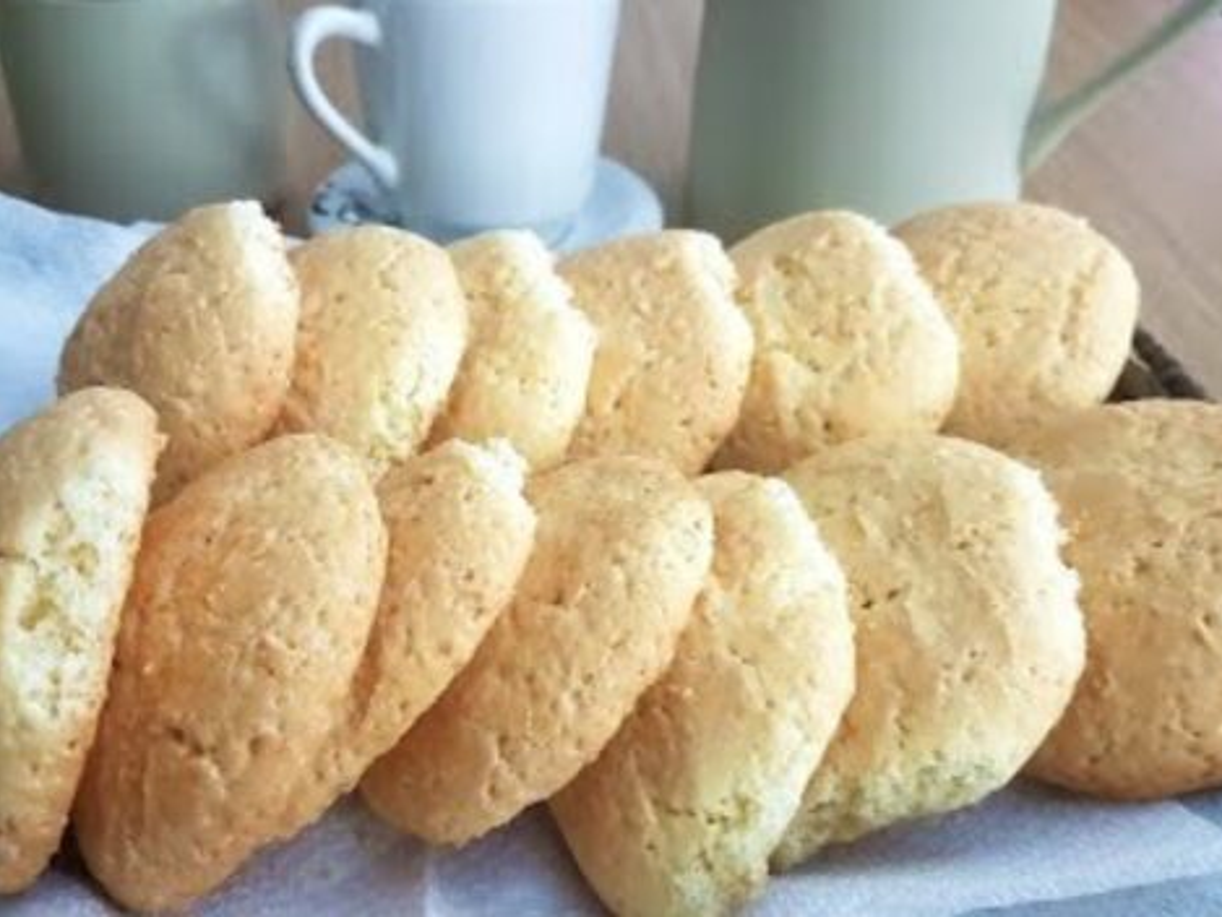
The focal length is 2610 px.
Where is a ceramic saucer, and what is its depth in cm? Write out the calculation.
Position in the image: (587, 227)
Edges: (311, 201), (663, 209)
Size in pixels = √((663 - 311)² + (209 - 201)²) = 352 px
Actual size ≈ 12.0 cm
Depth = focal length · actual size / size in pixels = 2610 · 12.0 / 352 = 89.0 cm
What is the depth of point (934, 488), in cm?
66.4
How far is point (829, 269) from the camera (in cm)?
72.2
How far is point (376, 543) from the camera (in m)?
0.62
